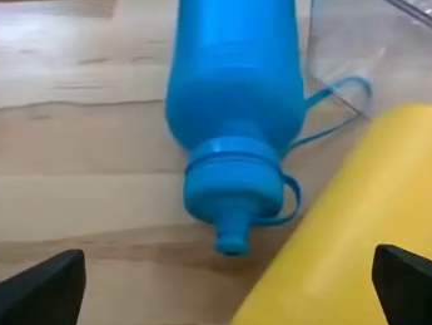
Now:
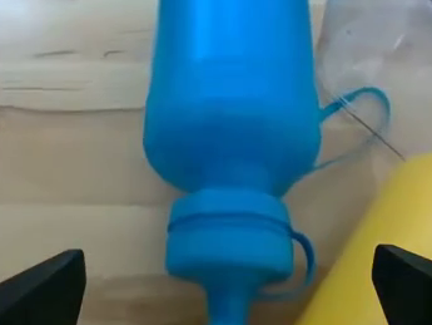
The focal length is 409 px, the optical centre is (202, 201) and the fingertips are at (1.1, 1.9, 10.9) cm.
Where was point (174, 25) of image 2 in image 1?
[191, 21]
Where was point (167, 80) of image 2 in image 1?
[184, 63]
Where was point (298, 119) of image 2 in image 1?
[286, 88]
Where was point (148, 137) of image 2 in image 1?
[169, 108]
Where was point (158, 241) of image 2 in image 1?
[178, 199]
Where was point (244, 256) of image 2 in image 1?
[243, 183]
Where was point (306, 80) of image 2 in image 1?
[291, 60]
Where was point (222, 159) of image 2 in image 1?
[226, 118]
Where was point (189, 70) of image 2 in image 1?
[201, 53]
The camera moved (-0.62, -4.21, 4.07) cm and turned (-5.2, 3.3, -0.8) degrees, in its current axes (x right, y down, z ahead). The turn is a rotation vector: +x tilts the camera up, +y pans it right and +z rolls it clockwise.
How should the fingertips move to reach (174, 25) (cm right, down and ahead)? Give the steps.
In image 1: (191, 21)
Lens distortion: small
Without the rotation = (191, 21) rotated by (5.2, -3.3, 0.8) degrees = (169, -26)
Disparity in y = -26 - 25 = -51 px
Pixels from centre = -26 - 201 = -227 px
Depth = (focal length * move down - pixels from centre * move ahead) / disparity = (409 * (-4.21) - (-227) * 4.07) / (-51) = (-1721.89 - (-923.89)) / (-51) = -798 / (-51) = 15.6 cm
Right of the camera = (x - centre x) * depth / focal length = (174 - 202) * 15.6 / 409 = -1.1 cm
Down from the camera = (y - centre y) * depth / focal length = (25 - 201) * 15.6 / 409 = -6.7 cm
From the fingertips = (right, down, depth) - fingertips = (-1.1, -6.7, 15.6) - (1.1, 1.9, 10.9) = (-2.2, -8.6, 4.7) cm
Between the fingers? no
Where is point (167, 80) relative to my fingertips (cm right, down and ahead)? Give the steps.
In image 1: (184, 63)
Lens distortion: small
Without the rotation = (184, 63) rotated by (5.2, -3.3, 0.8) degrees = (161, 19)
Disparity in y = 19 - 80 = -61 px
Pixels from centre = 19 - 201 = -182 px
Depth = (focal length * move down - pixels from centre * move ahead) / disparity = (409 * (-4.21) - (-182) * 4.07) / (-61) = (-1721.89 - (-740.74)) / (-61) = -981.15 / (-61) = 16.1 cm
Right of the camera = (x - centre x) * depth / focal length = (167 - 202) * 16.1 / 409 = -1.4 cm
Down from the camera = (y - centre y) * depth / focal length = (80 - 201) * 16.1 / 409 = -4.8 cm
From the fingertips = (right, down, depth) - fingertips = (-1.4, -4.8, 16.1) - (1.1, 1.9, 10.9) = (-2.5, -6.7, 5.2) cm
Between the fingers? no
